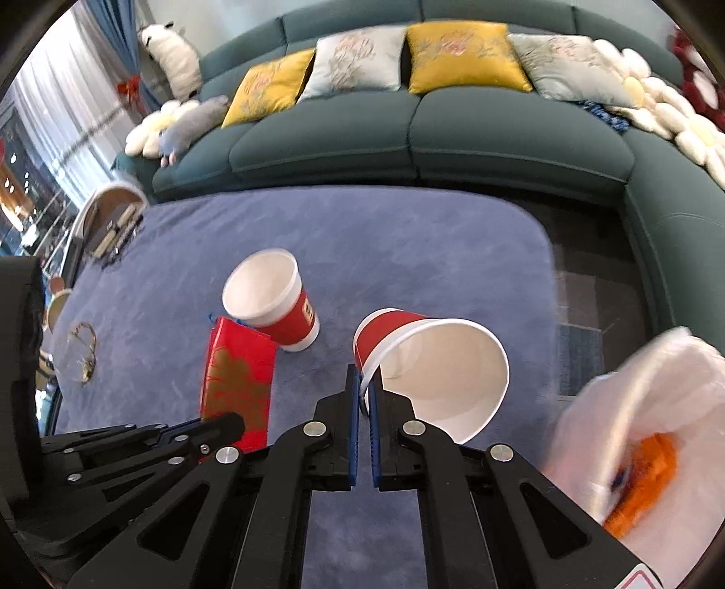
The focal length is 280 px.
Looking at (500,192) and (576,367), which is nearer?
(576,367)

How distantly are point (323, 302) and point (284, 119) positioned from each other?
0.93 metres

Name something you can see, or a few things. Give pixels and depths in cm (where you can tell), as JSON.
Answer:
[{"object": "red paper cup", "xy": [435, 367]}, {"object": "green sofa", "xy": [408, 136], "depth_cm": 69.8}]

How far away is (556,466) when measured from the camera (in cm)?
15.0

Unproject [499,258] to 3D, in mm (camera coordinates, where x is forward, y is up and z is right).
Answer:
(287, 52, 151)

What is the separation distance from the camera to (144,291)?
16.30 inches

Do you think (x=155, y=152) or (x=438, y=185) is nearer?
(x=438, y=185)

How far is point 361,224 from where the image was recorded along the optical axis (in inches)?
14.29

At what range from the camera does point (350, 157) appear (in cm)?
79.4

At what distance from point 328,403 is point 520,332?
21.4 cm

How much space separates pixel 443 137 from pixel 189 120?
1.24m

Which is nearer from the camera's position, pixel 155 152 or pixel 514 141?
pixel 514 141

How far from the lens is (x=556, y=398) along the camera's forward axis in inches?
7.79

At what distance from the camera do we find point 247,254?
383 millimetres

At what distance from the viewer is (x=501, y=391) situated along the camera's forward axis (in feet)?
0.43

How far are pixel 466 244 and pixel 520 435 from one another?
0.21 meters

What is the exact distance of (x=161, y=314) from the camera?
0.36 meters

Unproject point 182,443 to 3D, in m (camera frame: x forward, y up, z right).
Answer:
(0.101, -0.066, -0.086)
